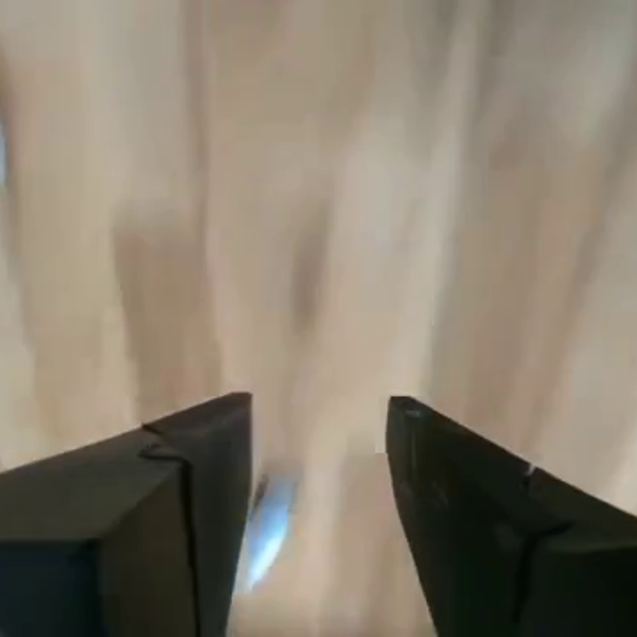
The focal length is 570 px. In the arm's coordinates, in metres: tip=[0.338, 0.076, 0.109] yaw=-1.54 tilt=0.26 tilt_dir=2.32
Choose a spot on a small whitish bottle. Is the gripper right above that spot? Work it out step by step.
Small whitish bottle: at (266, 528)
Spot straight below the gripper: (365, 210)
Offset right in the image ~ -0.039 m
Offset up in the image ~ -0.187 m
Image right, in the arm's axes = (cos(yaw), sin(yaw)) = (cos(-1.54), sin(-1.54)) = (0.031, -1.000)
Image up, in the arm's axes = (-sin(yaw), cos(yaw)) = (1.000, 0.031)
Move = offset right * image right + offset up * image up = -0.039 * (0.031, -1.000) + (-0.187) * (1.000, 0.031) = (-0.188, 0.033) m
Target = tip + move = (0.338, 0.076) + (-0.188, 0.033) = (0.150, 0.109) m
Distance to move = sqrt((-0.188)**2 + 0.033**2) = 0.191 m
Lined up (within 0.02 m)? 0.191 >= 0.02, so no
